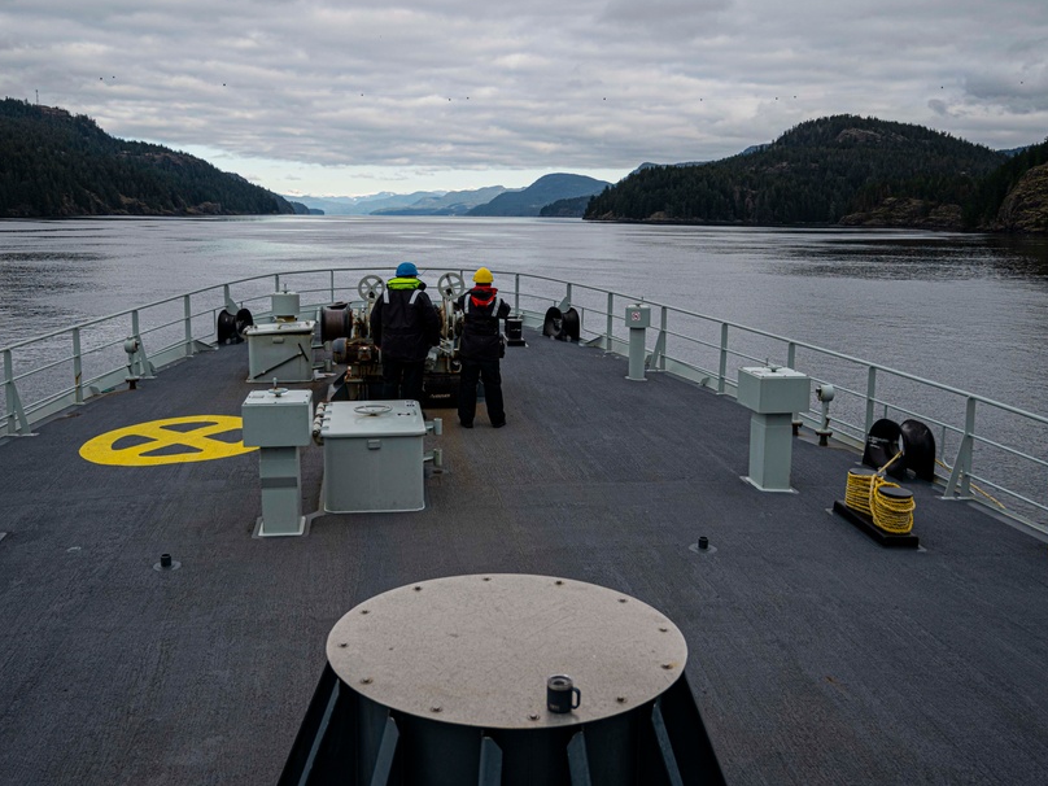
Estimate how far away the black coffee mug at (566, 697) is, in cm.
263.1
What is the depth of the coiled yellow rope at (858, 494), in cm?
698.4
